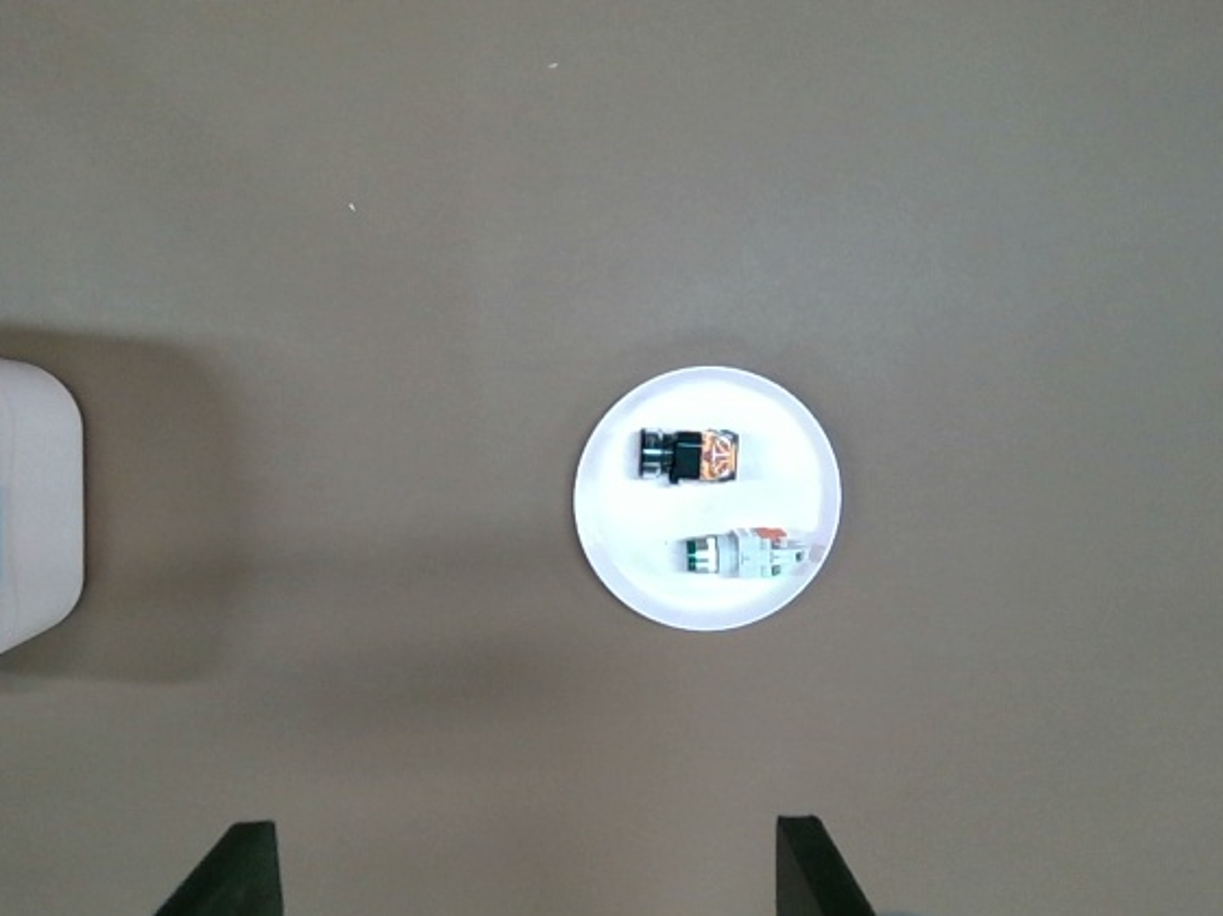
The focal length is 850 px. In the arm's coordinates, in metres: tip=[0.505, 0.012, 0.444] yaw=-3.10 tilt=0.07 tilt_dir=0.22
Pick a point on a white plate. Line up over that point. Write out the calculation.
White plate: at (633, 522)
Spot straight below the gripper: (602, 530)
Offset right in the image ≈ 0.022 m
Offset up in the image ≈ 0.005 m
Image right, in the arm's axes = (cos(yaw), sin(yaw)) = (cos(-3.10), sin(-3.10)) = (-0.999, -0.042)
Image up, in the arm's axes = (-sin(yaw), cos(yaw)) = (0.042, -0.999)
Move = offset right × image right + offset up × image up = 0.022 × (-0.999, -0.042) + 0.005 × (0.042, -0.999) = (-0.022, -0.006) m
New position = tip + move = (0.505, 0.012) + (-0.022, -0.006) = (0.483, 0.006) m
Distance to move = √((-0.022)² + (-0.006)²) = 0.023 m
Lined up before moving (within 0.02 m)? 0.023 ≥ 0.02, so no
